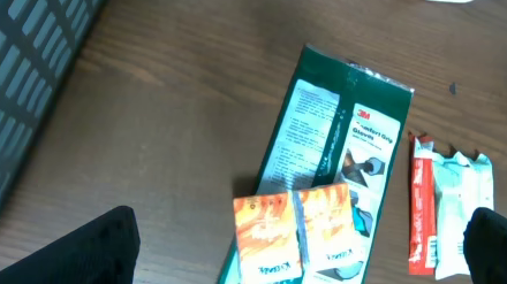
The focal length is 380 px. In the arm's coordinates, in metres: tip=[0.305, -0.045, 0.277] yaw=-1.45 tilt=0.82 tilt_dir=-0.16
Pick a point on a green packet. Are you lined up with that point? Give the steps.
Green packet: at (335, 137)
Where the gripper would land if lowered straight down: (212, 221)
Offset right in the image ≈ 0.124 m
Offset up in the image ≈ 0.089 m
Image right, in the arm's axes = (cos(yaw), sin(yaw)) = (cos(-1.45), sin(-1.45)) = (0.121, -0.993)
Image up, in the arm's axes = (-sin(yaw), cos(yaw)) = (0.993, 0.121)
Move = offset right * image right + offset up * image up = 0.124 * (0.121, -0.993) + 0.089 * (0.993, 0.121) = (0.103, -0.112) m
Target = tip + move = (0.305, -0.045) + (0.103, -0.112) = (0.408, -0.157) m
Distance to move = sqrt(0.103^2 + (-0.112)^2) = 0.152 m
Lined up (within 0.02 m)? 0.152 >= 0.02, so no
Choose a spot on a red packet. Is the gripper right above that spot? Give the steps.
Red packet: at (423, 245)
Where the gripper would land if lowered straight down: (212, 221)
Offset right in the image ≈ 0.221 m
Offset up in the image ≈ -0.022 m
Image right, in the arm's axes = (cos(yaw), sin(yaw)) = (cos(-1.45), sin(-1.45)) = (0.121, -0.993)
Image up, in the arm's axes = (-sin(yaw), cos(yaw)) = (0.993, 0.121)
Move = offset right * image right + offset up * image up = 0.221 * (0.121, -0.993) + (-0.022) * (0.993, 0.121) = (0.005, -0.222) m
Target = tip + move = (0.305, -0.045) + (0.005, -0.222) = (0.310, -0.267) m
Distance to move = sqrt(0.005^2 + (-0.222)^2) = 0.222 m
Lined up (within 0.02 m)? 0.222 >= 0.02, so no
